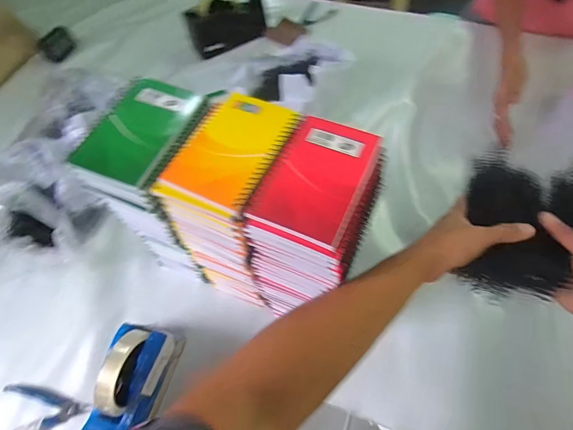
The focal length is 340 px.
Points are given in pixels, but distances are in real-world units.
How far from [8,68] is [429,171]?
97.0 cm

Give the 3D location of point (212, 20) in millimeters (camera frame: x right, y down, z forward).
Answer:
(-176, -463, 803)

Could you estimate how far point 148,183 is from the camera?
30.6 centimetres

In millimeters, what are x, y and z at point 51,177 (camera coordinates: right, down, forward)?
(-388, -63, 557)

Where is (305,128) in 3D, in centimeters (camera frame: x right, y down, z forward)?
(2.0, -8.5, 33.1)

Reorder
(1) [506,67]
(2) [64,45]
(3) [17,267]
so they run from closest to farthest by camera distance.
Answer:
1. (3) [17,267]
2. (1) [506,67]
3. (2) [64,45]

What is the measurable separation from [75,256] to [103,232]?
0.191ft

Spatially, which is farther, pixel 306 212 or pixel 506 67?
pixel 506 67

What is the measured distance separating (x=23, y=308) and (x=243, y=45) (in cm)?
73.8

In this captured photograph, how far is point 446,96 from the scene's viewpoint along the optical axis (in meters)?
0.729

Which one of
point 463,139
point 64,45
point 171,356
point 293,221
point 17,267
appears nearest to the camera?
point 293,221

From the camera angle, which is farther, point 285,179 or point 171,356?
point 171,356

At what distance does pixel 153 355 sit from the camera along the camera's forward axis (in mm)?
432

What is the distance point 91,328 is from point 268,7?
2.747 ft

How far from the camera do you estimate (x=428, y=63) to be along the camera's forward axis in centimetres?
79.9

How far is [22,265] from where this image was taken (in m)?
0.525

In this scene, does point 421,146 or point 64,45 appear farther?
point 64,45

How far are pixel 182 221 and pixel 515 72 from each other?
618 millimetres

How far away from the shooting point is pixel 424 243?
0.343m

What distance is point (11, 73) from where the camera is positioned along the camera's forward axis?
2.613 feet

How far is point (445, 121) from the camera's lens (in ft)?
2.283

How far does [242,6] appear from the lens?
83.5 cm

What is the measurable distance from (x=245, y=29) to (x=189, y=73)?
188mm
